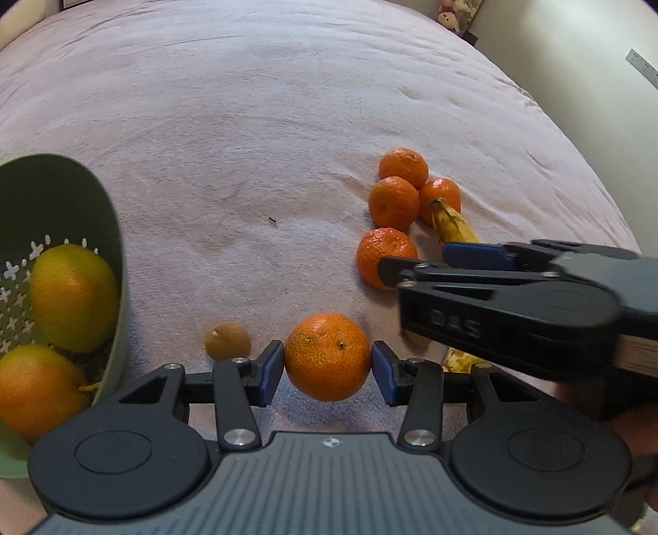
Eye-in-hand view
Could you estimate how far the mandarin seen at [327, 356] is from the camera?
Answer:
133 mm
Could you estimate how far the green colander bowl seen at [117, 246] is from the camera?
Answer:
133 mm
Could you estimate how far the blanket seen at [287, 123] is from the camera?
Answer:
303 mm
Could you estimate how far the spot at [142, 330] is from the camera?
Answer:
174 mm
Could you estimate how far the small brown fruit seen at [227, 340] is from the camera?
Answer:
172 mm
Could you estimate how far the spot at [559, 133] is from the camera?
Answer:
637 mm
